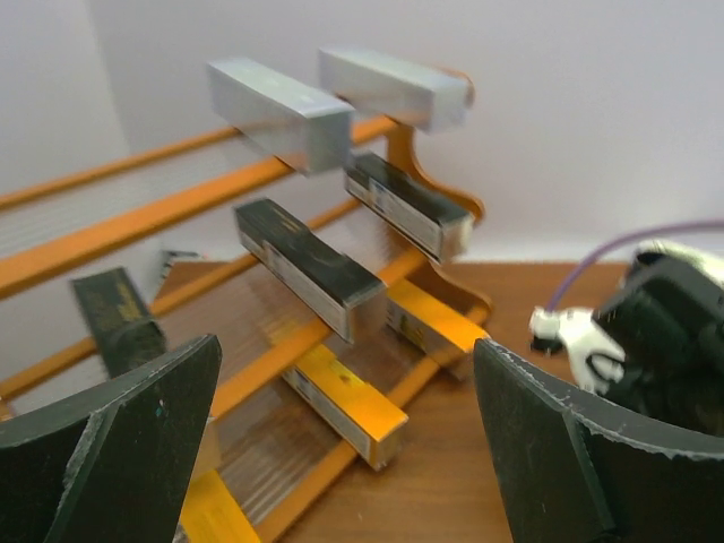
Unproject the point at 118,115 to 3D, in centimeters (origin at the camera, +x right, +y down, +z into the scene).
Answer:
(-34.9, -22.1, 60.6)

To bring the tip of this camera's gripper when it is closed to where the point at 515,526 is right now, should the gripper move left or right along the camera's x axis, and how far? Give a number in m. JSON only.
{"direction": "right", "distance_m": 0.044}

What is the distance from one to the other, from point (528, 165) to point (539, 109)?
0.085 meters

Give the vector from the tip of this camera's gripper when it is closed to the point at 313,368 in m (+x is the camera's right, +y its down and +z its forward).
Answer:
(-0.049, 0.071, 0.307)

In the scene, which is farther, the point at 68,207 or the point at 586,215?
the point at 586,215

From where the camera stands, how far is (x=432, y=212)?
44.1 cm

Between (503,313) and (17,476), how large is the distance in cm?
61.8

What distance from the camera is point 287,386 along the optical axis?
1.656ft

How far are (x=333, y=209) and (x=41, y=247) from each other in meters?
0.341

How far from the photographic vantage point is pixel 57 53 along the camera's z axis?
1.586 ft

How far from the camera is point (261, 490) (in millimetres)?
409

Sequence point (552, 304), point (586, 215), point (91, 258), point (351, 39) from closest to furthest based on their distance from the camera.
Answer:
point (91, 258) < point (351, 39) < point (552, 304) < point (586, 215)

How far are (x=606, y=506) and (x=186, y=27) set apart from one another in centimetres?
64.9

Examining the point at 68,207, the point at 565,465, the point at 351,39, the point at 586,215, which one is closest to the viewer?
the point at 565,465

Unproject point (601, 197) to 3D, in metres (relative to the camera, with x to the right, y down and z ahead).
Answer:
(0.378, -0.127, 0.714)

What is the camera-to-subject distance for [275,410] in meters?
0.480

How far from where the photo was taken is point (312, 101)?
0.289 metres

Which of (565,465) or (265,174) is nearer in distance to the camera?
(565,465)

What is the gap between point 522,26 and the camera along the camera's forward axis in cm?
56.2

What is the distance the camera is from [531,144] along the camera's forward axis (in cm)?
65.6

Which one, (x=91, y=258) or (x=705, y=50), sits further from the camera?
(x=705, y=50)

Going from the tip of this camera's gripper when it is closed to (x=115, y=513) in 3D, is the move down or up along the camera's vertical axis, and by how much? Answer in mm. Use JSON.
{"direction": "down", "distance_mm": 23}

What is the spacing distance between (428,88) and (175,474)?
32.8cm

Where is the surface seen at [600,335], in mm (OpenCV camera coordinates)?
(178, 46, 337)

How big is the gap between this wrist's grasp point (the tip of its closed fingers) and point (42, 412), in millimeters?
85

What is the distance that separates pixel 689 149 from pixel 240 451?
76.0cm

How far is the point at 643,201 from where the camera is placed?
0.722m
